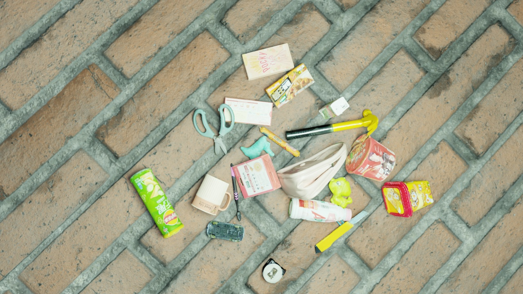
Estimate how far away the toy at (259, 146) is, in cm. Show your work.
Endpoints: (245, 155), (270, 142)
True size ≈ 9.0 cm
Size in the image = √((270 - 245)² + (155 - 142)²) = 28 px
Focal length ≈ 370 px
Depth = focal length · true size / size in the image = 370 · 9.0 / 28 = 118.9 cm
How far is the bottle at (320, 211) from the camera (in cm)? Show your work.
Endpoints: (289, 207), (352, 215)
True size ≈ 20.4 cm
Size in the image = √((352 - 289)² + (215 - 207)²) = 64 px
Depth = focal length · true size / size in the image = 370 · 20.4 / 64 = 117.9 cm
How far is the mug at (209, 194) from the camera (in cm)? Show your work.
Endpoints: (221, 180), (206, 213)
True size ≈ 11.3 cm
Size in the image = √((221 - 206)² + (213 - 180)²) = 36 px
Depth = focal length · true size / size in the image = 370 · 11.3 / 36 = 116.1 cm
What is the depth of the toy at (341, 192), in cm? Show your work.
Endpoints: (342, 176), (342, 207)
True size ≈ 10.1 cm
Size in the image = 207 - 176 = 31 px
Depth = focal length · true size / size in the image = 370 · 10.1 / 31 = 120.5 cm
